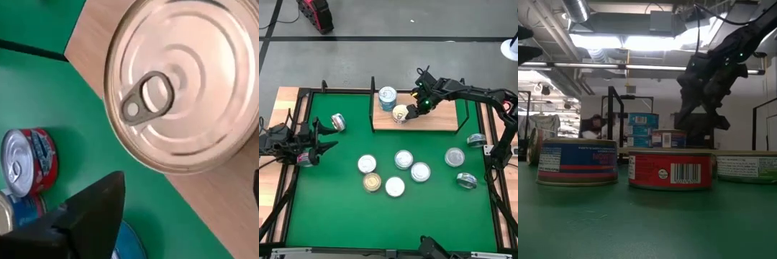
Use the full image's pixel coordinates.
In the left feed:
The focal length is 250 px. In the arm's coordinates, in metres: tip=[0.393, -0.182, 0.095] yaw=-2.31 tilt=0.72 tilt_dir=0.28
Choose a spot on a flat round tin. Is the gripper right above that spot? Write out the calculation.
Flat round tin: pixel (189, 82)
Where the gripper would land: (230, 170)
Gap right in the picture ≈ -0.003 m
Gap up in the picture ≈ 0.045 m
Picture right, in the arm's axes = (cos(yaw), sin(yaw)) = (cos(-2.31), sin(-2.31)) = (-0.674, -0.739)
Picture up, in the arm's axes = (-sin(yaw), cos(yaw)) = (0.739, -0.674)
Move = gap right × picture right + gap up × picture up = -0.003 × (-0.674, -0.739) + 0.045 × (0.739, -0.674) = (0.035, -0.028) m
Goal = tip + move = (0.393, -0.182) + (0.035, -0.028) = (0.428, -0.210) m
Length of the move = √(0.035² + (-0.028)²) = 0.045 m
Lined up (within 0.02 m)? 0.045 ≥ 0.02, so no
